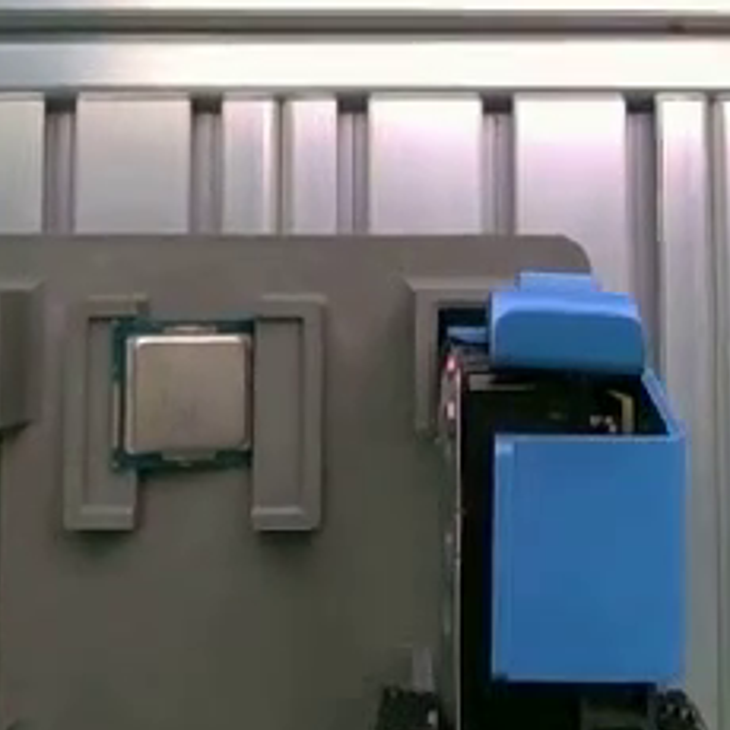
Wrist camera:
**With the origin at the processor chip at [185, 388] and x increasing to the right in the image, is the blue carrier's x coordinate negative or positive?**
positive

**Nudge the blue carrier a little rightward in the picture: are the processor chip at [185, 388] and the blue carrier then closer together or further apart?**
further apart

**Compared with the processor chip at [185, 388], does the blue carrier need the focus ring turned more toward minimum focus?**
yes

